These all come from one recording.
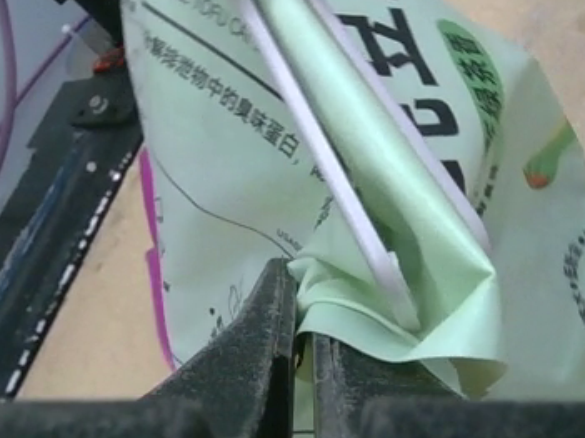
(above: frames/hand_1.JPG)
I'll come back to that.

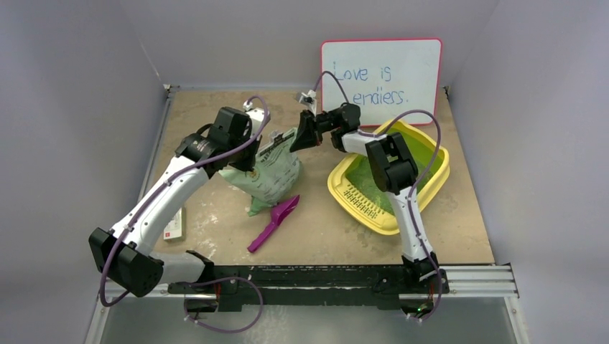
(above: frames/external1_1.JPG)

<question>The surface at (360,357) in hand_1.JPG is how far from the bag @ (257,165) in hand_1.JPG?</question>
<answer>approximately 7.5 centimeters</answer>
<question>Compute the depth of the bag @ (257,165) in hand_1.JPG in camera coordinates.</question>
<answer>approximately 15.9 centimeters</answer>
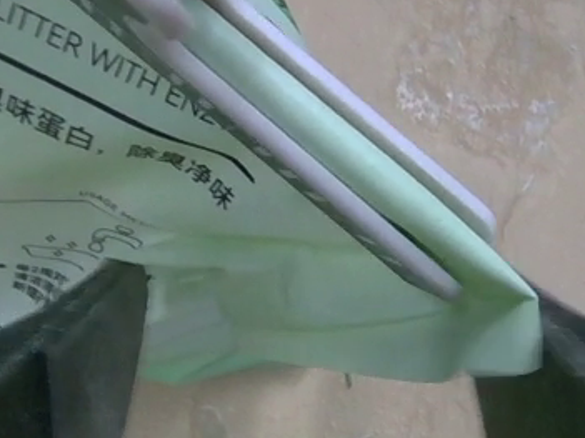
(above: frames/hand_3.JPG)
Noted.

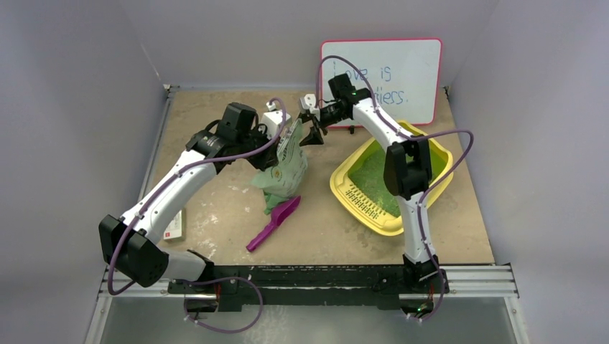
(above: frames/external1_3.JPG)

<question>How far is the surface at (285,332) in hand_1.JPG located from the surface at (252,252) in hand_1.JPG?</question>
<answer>approximately 6.4 centimeters</answer>
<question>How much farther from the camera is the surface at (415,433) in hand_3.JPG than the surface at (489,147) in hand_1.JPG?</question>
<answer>12.7 centimeters</answer>
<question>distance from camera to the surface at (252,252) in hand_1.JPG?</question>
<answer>approximately 16.4 centimeters</answer>
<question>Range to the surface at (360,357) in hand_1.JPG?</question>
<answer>approximately 9.2 centimeters</answer>
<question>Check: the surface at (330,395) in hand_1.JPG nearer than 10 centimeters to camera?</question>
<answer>yep</answer>
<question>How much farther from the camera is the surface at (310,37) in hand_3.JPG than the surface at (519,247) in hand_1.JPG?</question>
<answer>15.5 centimeters</answer>
